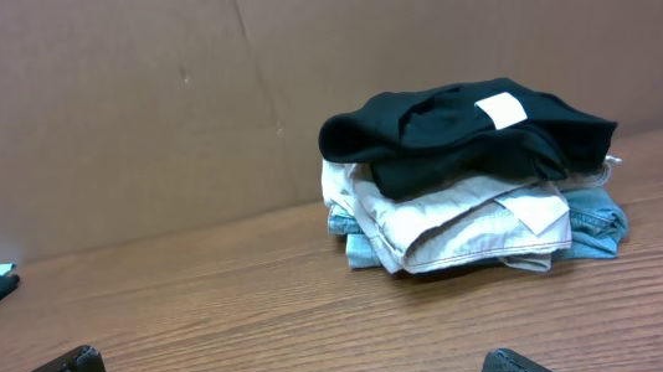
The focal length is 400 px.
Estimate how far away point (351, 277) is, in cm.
43.8
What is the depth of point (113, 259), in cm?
67.2
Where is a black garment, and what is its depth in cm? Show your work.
Location: (426, 138)
Endpoints: (323, 153), (604, 120)
Span in the image = √((604 − 323)² + (153 − 120)²) = 283 px
Actual span ≈ 23.3 cm
Depth = focal length × actual span / span in the image = 400 × 23.3 / 283 = 32.9 cm
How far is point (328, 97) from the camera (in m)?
0.560
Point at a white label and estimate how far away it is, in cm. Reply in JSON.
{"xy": [500, 106], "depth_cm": 33.3}
